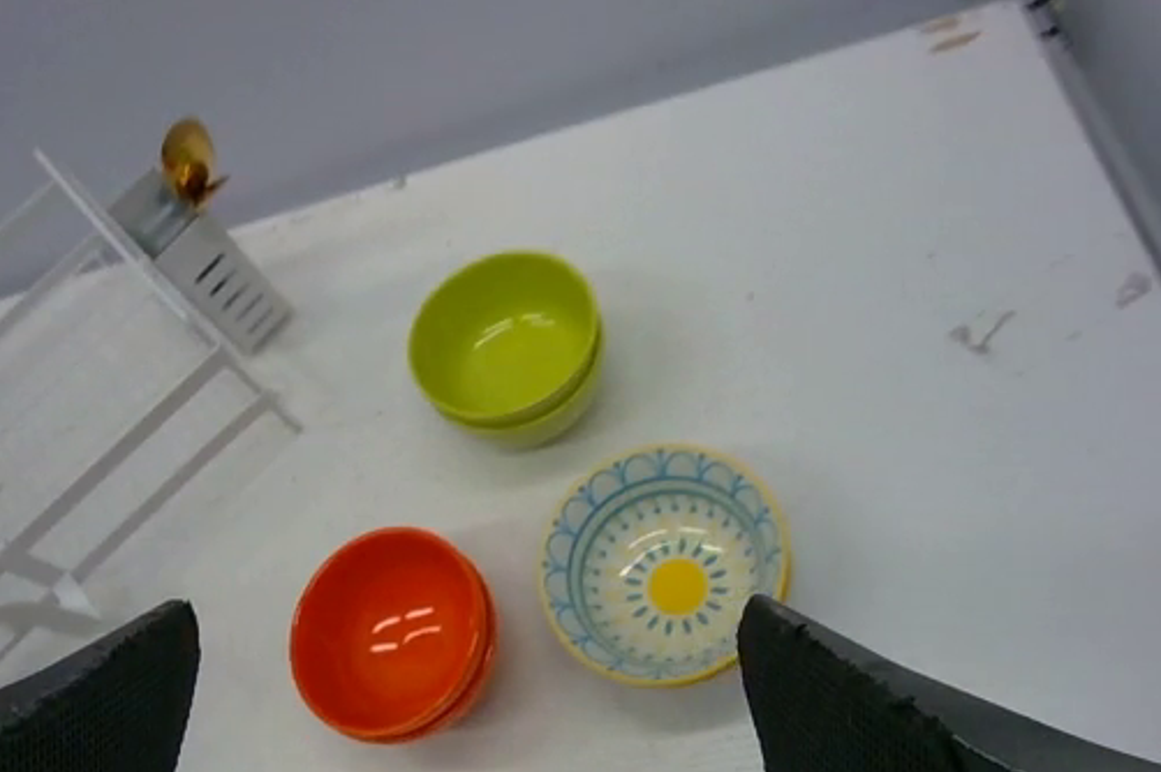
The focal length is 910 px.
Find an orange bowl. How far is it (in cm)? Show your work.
Position in the image: (389, 639)
Opposite edges: (321, 720), (454, 548)
Span in the image = sqrt((454 - 321)^2 + (720 - 548)^2) = 217 px
Actual span: about 11.3 cm
Depth = focal length * actual span / span in the image = 910 * 11.3 / 217 = 47.4 cm
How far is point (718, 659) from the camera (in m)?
0.422
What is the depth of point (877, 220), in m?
0.558
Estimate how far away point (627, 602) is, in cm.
48.2
